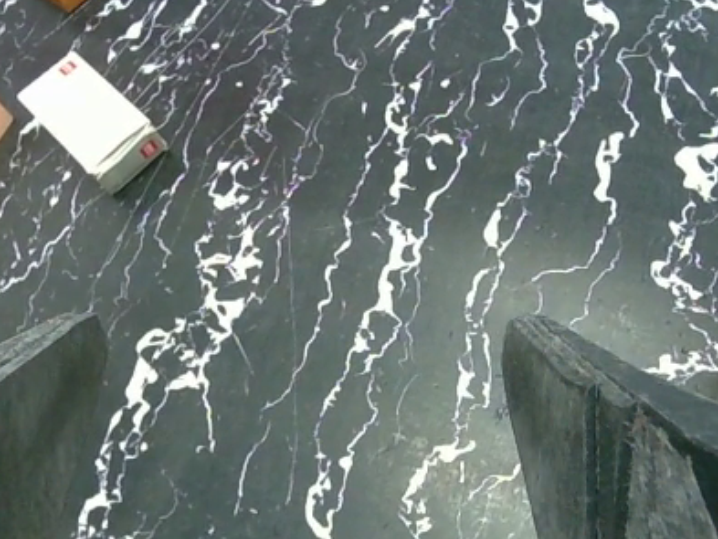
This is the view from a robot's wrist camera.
Camera distance of pixel x=470, y=485 (inches)? Roughly is fine. Spell it out.
fifteen inches
Give me the direct distance from pixel x=706, y=92 to pixel x=490, y=103. Report lengths in inches. Roughly is fine. Spell it out.
five inches
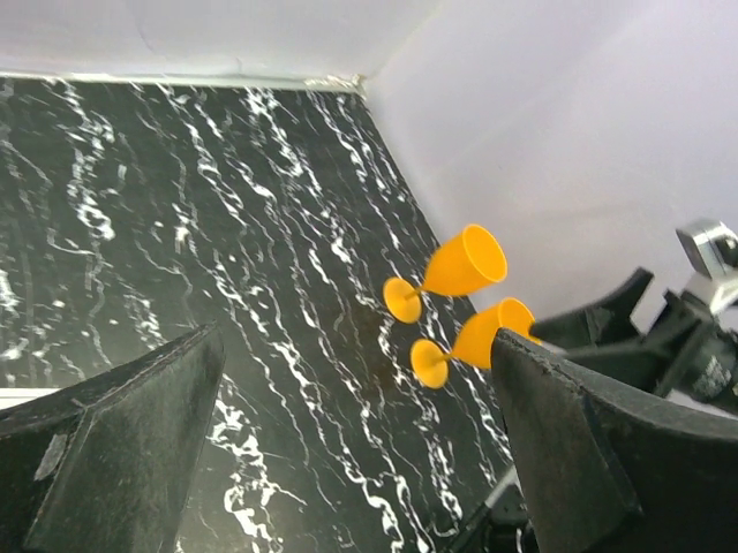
Camera distance of pixel x=431, y=512 (inches)? Roughly is fine. Spell it out.
twenty-three inches
Give me the direct distance from pixel x=231, y=192 to pixel x=482, y=270. Report lengths in inches. Roughly is fine. Spell it out.
thirteen inches
